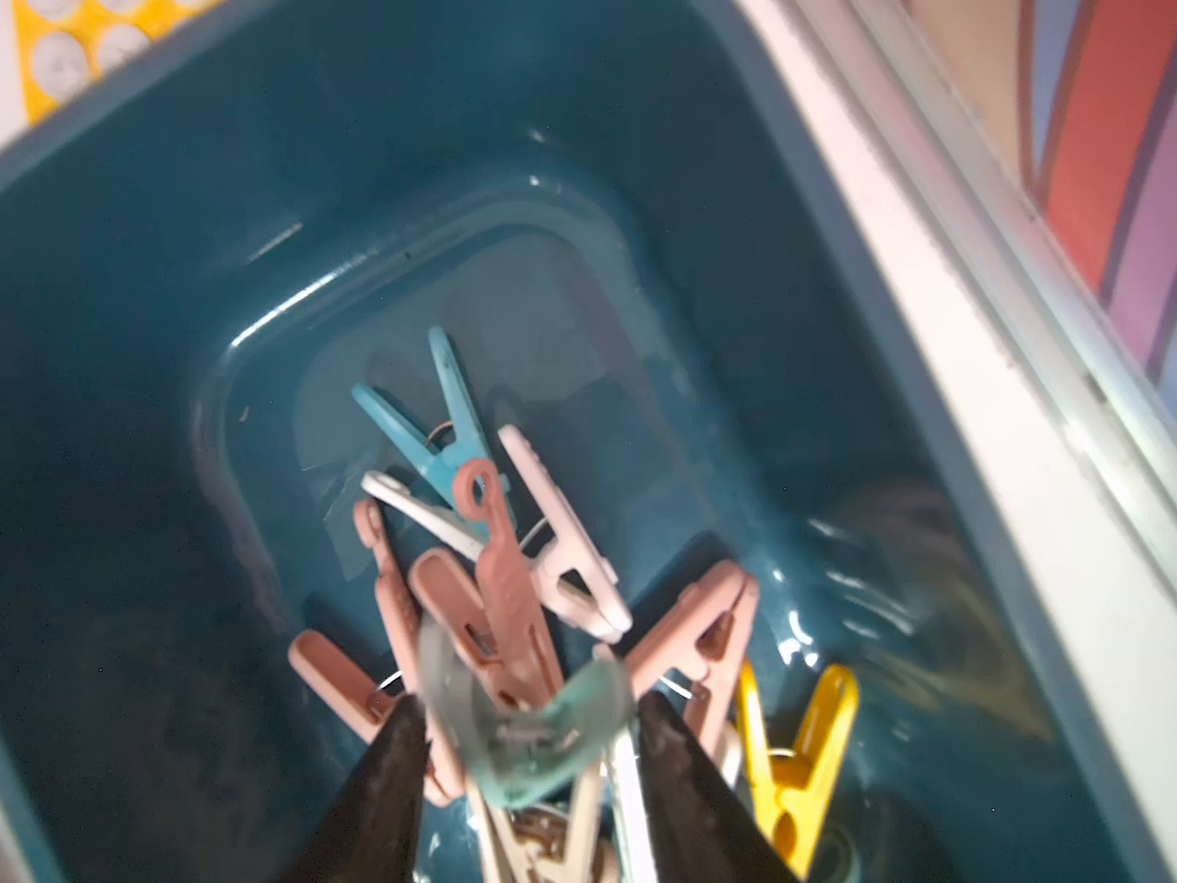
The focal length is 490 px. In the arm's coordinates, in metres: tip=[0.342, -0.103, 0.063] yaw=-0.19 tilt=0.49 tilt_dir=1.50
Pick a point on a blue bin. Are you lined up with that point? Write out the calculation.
Blue bin: pixel (76, 345)
Where the gripper would land: (538, 667)
Gap right in the image ≈ -0.104 m
Gap up in the image ≈ 0.070 m
Image right, in the arm's axes = (cos(yaw), sin(yaw)) = (cos(-0.19), sin(-0.19)) = (0.982, -0.189)
Image up, in the arm's axes = (-sin(yaw), cos(yaw)) = (0.189, 0.982)
Move = gap right · image right + gap up · image up = -0.104 · (0.982, -0.189) + 0.070 · (0.189, 0.982) = (-0.089, 0.088) m
New position = tip + move = (0.342, -0.103) + (-0.089, 0.088) = (0.253, -0.015) m
Length of the move = √((-0.089)² + 0.088²) = 0.125 m
Lined up (within 0.02 m)? 0.125 ≥ 0.02, so no
